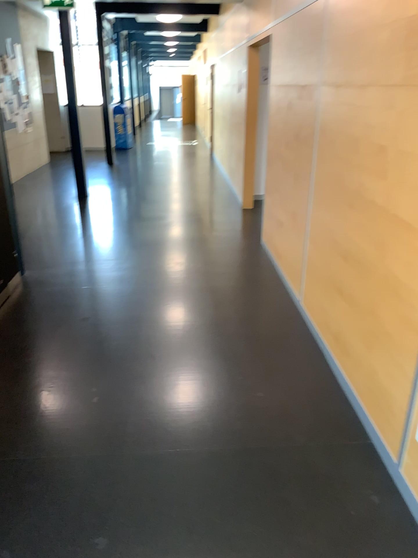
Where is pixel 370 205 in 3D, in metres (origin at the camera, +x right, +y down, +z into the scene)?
(0.75, -0.31, 2.13)

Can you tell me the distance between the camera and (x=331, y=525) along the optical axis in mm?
1776

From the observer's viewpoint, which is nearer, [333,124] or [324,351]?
[333,124]

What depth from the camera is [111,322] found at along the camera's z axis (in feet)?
10.8

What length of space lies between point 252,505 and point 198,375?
0.95 meters

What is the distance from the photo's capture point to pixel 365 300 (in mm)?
2211

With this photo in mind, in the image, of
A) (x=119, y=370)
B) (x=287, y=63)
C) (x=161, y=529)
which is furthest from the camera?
(x=287, y=63)

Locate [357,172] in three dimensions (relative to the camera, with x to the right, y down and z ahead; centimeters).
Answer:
(73, -49, 228)

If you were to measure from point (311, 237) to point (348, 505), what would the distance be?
5.61ft

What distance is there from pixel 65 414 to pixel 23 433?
0.70 ft

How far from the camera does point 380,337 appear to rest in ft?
6.77

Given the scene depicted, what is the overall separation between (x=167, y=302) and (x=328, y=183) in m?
1.55

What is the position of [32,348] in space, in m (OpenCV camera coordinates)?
(-1.12, 0.48, 2.96)

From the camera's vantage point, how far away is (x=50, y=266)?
4324 millimetres

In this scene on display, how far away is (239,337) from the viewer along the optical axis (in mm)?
3119

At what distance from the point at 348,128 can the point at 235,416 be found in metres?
1.58

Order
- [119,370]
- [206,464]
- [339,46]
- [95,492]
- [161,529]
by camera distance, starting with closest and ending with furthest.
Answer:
[161,529] → [95,492] → [206,464] → [339,46] → [119,370]

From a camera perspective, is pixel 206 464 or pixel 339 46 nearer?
pixel 206 464

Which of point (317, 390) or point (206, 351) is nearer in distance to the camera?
point (317, 390)

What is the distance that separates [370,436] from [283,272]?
1958 millimetres

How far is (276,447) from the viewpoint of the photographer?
216cm

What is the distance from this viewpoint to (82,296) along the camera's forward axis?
12.2 ft

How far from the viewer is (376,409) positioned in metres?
2.12
